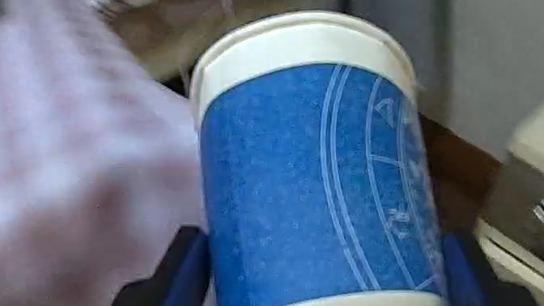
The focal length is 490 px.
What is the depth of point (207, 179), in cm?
11.6
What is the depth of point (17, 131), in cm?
18.6
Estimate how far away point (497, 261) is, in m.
0.64
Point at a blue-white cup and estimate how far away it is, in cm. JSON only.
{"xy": [320, 212], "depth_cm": 9.8}
